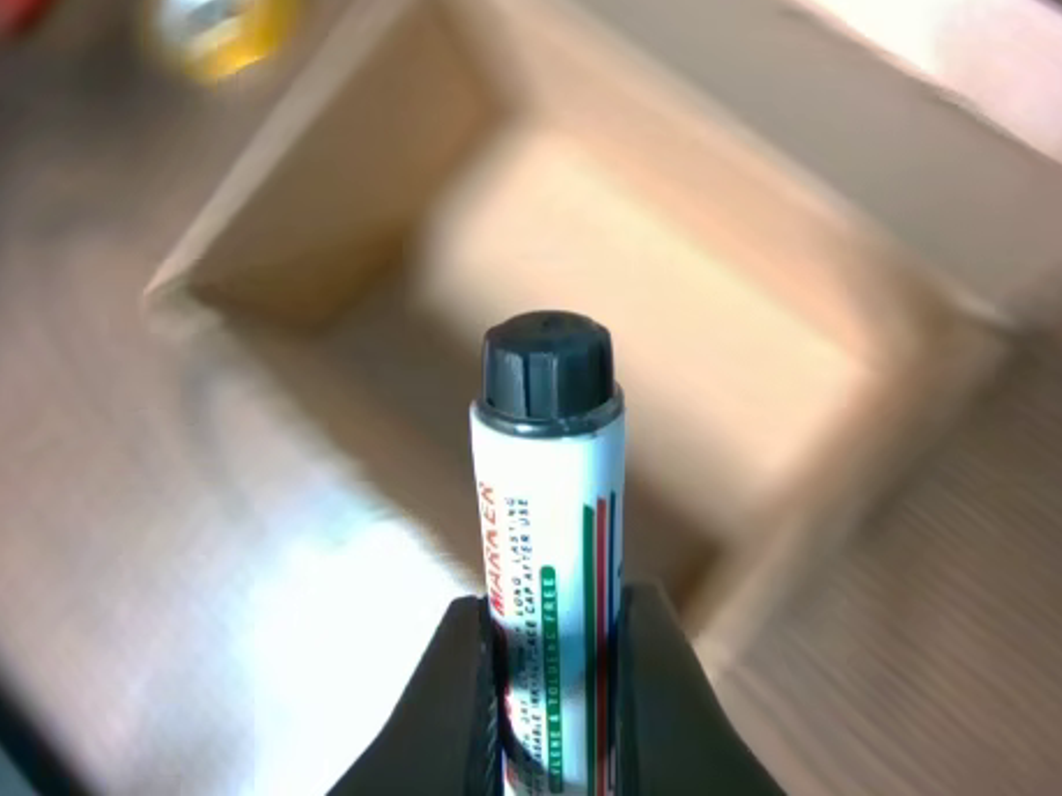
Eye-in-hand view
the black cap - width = 12 millimetres
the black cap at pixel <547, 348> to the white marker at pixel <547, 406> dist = 5 millimetres
